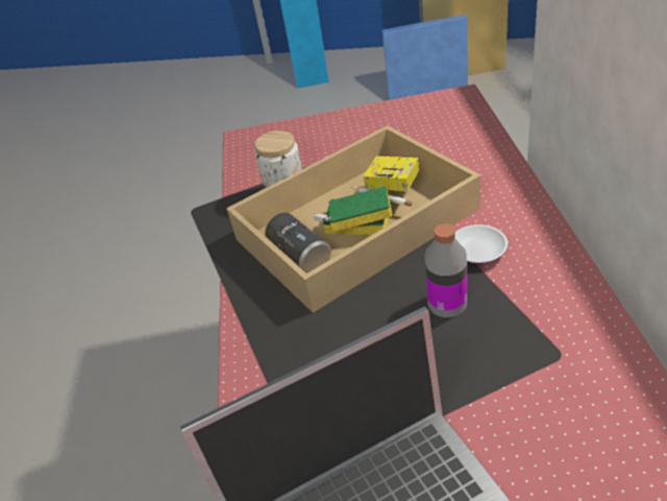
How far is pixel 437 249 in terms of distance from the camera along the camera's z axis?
924 millimetres

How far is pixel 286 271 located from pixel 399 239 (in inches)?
7.88

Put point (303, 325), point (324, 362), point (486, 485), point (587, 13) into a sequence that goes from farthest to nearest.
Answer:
1. point (587, 13)
2. point (303, 325)
3. point (486, 485)
4. point (324, 362)

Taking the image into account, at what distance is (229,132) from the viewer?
1534mm

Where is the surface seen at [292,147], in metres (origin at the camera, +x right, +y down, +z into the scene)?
(-0.078, -0.194, 1.208)

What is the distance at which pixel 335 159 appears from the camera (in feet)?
4.106

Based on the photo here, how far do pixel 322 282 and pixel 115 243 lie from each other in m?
1.861

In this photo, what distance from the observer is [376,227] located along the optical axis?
1146mm

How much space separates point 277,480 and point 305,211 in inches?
23.39

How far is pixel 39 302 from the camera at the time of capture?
8.002 ft

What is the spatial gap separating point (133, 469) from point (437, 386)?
1.307 meters

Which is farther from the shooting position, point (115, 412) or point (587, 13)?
point (115, 412)

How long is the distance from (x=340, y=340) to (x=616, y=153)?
65.2 centimetres

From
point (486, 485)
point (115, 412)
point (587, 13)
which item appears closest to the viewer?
point (486, 485)

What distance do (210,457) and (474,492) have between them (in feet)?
1.036

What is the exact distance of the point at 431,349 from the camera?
0.779 metres

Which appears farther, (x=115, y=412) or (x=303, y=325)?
(x=115, y=412)

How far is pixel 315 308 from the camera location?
103.8cm

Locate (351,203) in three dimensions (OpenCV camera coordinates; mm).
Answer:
(33, -85, 1145)

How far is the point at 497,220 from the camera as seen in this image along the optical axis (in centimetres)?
114.8

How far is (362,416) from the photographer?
781mm

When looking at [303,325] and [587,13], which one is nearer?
[303,325]

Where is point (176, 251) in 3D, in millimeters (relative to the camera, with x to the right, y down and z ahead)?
(-628, 2, 2555)
